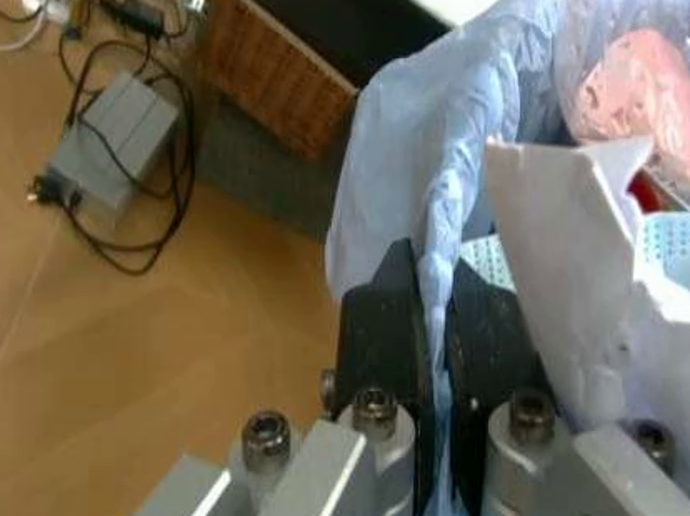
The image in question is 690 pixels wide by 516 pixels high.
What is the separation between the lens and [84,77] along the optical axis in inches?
44.28

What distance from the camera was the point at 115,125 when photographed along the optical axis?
3.465ft

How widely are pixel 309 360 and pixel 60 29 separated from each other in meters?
0.727

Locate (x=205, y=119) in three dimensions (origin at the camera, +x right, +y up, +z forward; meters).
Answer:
(-0.303, 0.229, 1.216)

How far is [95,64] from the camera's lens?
1.155 metres

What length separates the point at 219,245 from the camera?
3.574 feet

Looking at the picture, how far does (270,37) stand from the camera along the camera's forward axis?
39.53 inches

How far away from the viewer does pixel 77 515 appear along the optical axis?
0.774 meters

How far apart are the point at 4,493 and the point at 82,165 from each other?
0.435 m

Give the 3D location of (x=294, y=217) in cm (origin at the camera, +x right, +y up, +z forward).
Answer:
(-10.6, 6.5, 117.4)

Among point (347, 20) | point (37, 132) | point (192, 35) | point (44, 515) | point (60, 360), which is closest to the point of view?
point (347, 20)

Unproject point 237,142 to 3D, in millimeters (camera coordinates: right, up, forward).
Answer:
(-216, 177, 1124)

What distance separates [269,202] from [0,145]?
0.480 metres

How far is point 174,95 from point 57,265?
411 millimetres

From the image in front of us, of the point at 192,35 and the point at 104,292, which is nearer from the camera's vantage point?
the point at 104,292

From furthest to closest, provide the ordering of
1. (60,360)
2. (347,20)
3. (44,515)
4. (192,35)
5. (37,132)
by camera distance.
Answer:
(192,35) → (37,132) → (60,360) → (44,515) → (347,20)

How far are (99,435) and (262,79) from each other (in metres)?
0.558

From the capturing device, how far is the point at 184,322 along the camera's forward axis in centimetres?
98.2

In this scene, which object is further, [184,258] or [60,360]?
[184,258]

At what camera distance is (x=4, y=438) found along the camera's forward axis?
77.8 centimetres

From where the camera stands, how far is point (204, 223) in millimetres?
1095

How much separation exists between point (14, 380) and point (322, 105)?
2.064 ft

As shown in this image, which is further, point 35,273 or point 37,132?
point 37,132
